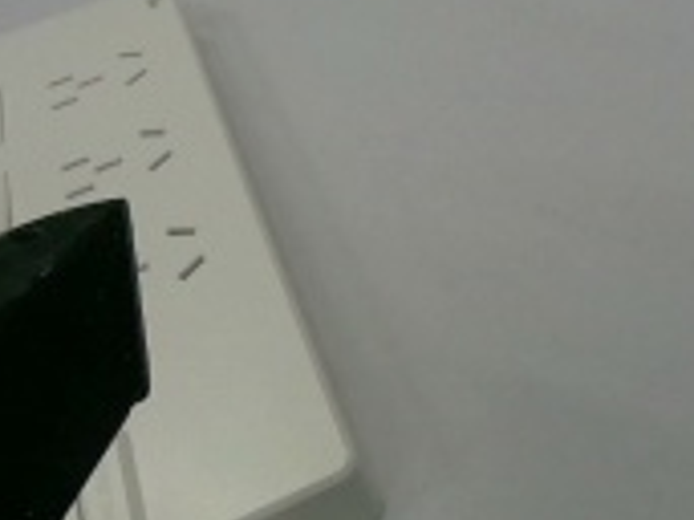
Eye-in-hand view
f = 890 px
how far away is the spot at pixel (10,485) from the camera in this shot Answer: 0.076 metres
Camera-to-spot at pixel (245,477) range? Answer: 0.188 metres
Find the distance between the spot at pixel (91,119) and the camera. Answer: 0.276 metres
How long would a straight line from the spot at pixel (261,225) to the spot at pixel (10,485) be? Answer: 0.157 metres
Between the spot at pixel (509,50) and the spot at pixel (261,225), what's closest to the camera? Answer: The spot at pixel (261,225)
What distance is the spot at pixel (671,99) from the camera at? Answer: 0.258 metres
